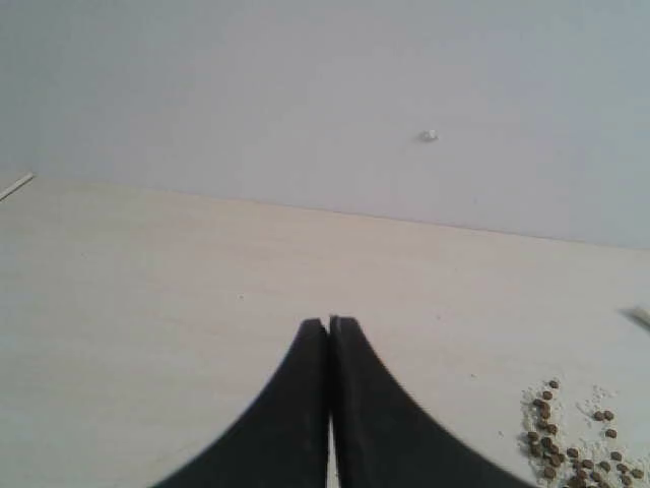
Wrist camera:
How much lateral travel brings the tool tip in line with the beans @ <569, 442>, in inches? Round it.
right by 7 in

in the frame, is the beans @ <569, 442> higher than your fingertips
no

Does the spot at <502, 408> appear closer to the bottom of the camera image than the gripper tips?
yes

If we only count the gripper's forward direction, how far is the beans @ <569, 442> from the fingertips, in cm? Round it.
20 cm

